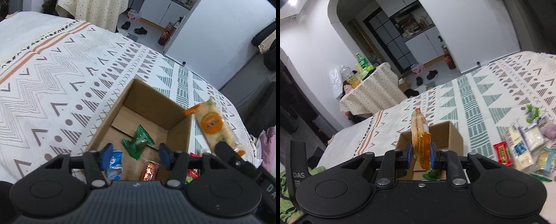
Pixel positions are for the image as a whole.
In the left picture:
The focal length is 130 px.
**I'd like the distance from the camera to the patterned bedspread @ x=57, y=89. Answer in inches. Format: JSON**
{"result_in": 11.1}

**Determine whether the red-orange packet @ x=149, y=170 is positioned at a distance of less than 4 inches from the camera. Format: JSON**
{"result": false}

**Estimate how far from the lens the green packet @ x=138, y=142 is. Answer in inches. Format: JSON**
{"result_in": 10.3}

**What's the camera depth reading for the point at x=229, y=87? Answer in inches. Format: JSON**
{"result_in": 51.0}

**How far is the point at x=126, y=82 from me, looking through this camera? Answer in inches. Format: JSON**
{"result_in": 15.3}

